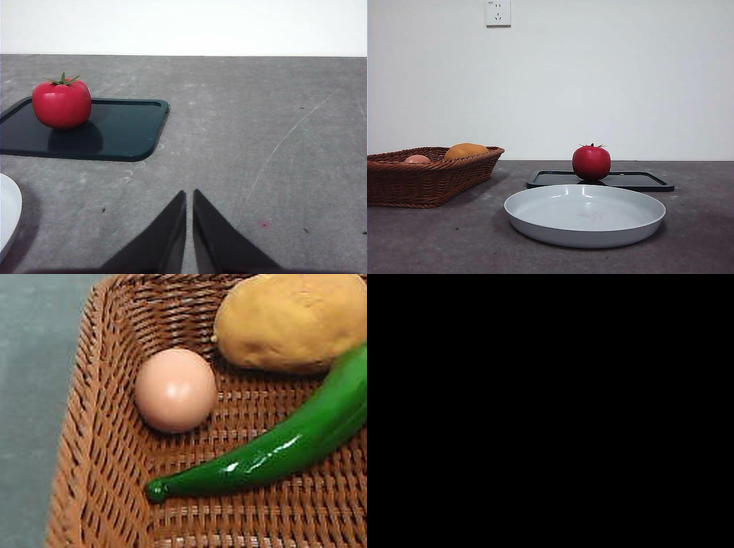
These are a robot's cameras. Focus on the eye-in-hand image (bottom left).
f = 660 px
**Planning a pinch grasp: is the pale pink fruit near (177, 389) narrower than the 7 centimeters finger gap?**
yes

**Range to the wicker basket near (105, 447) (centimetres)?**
~28.6 centimeters

